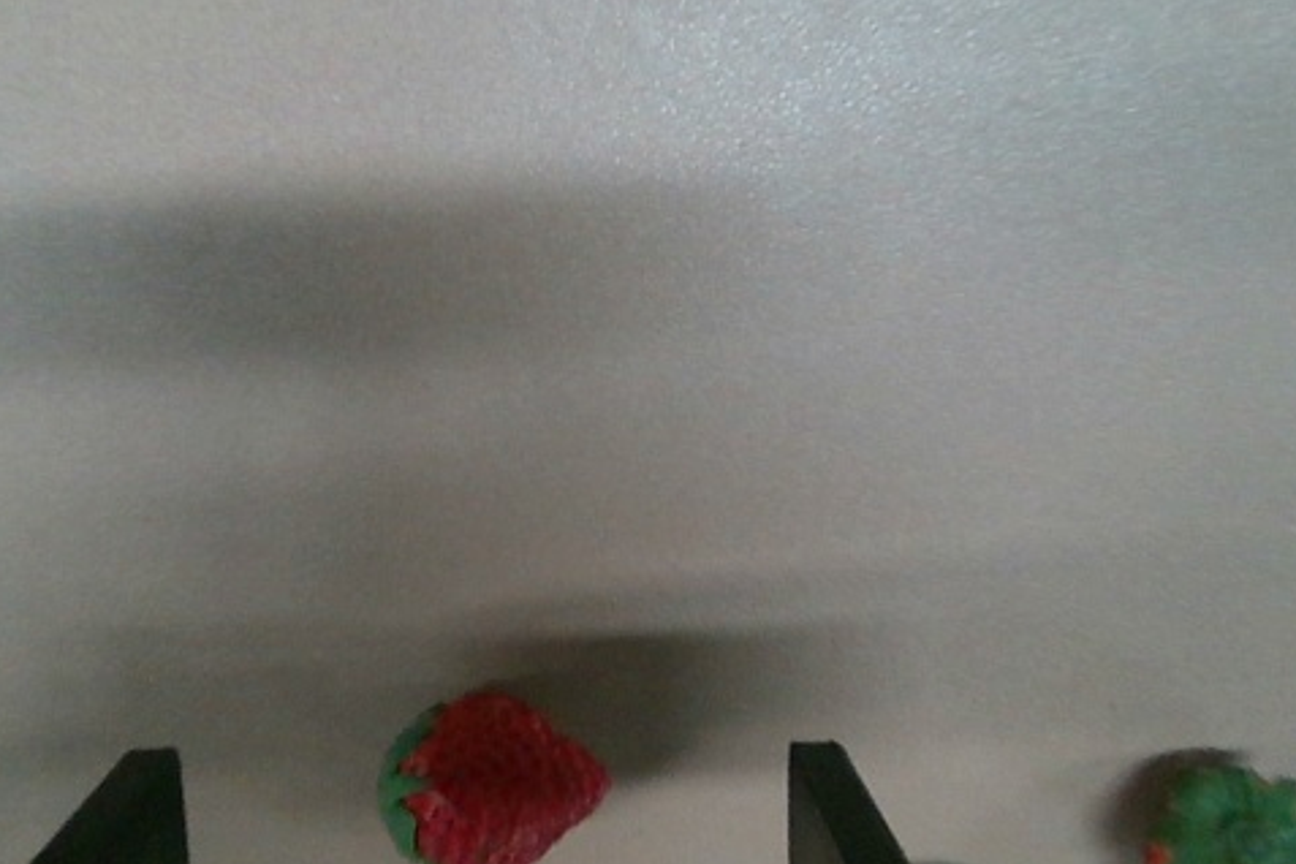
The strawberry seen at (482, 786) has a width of 31 mm.
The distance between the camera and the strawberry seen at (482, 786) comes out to 176 mm.
